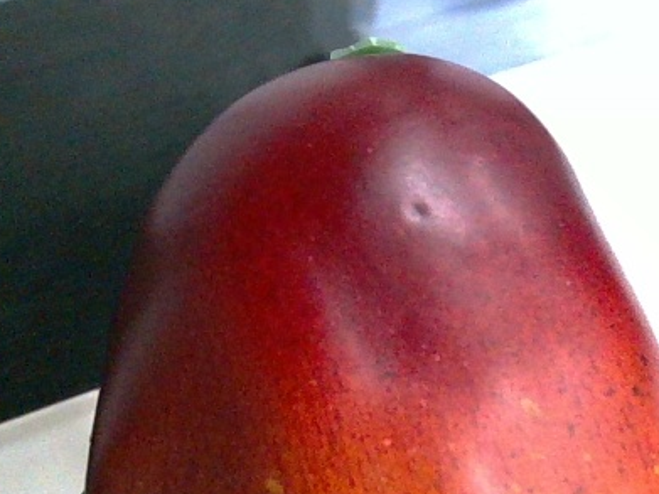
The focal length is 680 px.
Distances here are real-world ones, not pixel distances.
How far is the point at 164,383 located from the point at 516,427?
3.3 cm

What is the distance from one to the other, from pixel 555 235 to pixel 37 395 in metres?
0.286

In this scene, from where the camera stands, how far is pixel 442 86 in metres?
0.076

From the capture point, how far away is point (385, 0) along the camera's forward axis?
12.95 inches

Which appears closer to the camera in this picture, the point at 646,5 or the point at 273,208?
the point at 273,208

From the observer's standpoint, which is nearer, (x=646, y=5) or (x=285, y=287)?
(x=285, y=287)

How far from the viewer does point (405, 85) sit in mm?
76

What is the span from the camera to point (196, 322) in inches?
2.61

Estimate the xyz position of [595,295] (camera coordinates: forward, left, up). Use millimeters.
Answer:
(67, -26, -5)

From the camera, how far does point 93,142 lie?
1.301 ft

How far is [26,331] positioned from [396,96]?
0.973 ft

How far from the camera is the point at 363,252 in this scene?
6.5 cm

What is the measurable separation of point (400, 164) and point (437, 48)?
29.7 centimetres

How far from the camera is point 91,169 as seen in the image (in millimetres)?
386

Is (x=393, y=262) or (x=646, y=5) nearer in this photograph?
(x=393, y=262)

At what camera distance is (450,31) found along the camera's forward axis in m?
0.350

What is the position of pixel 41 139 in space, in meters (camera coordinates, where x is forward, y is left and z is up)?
(0.399, 0.170, 0.064)

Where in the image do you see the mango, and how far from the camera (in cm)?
(400, 395), 6.0 cm
